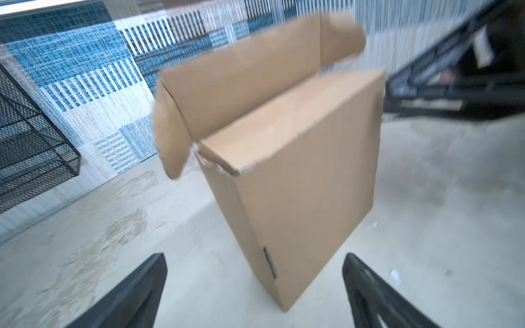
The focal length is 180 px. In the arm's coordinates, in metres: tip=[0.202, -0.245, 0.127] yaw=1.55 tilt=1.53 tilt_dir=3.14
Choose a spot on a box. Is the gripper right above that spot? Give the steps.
Box: pixel (283, 125)
Going straight down, the gripper lands: below the image
Offset right in the image ≈ 0.033 m
Offset up in the image ≈ 0.050 m
Image right, in the arm's axes = (cos(yaw), sin(yaw)) = (cos(1.55), sin(1.55)) = (0.021, 1.000)
Image up, in the arm's axes = (-sin(yaw), cos(yaw)) = (-1.000, 0.021)
Move = offset right × image right + offset up × image up = 0.033 × (0.021, 1.000) + 0.050 × (-1.000, 0.021) = (-0.049, 0.034) m
Target = tip + move = (0.202, -0.245) + (-0.049, 0.034) = (0.153, -0.211) m
Length of the move = √((-0.049)² + 0.034²) = 0.060 m
Lined up (within 0.02 m)? 0.060 ≥ 0.02, so no
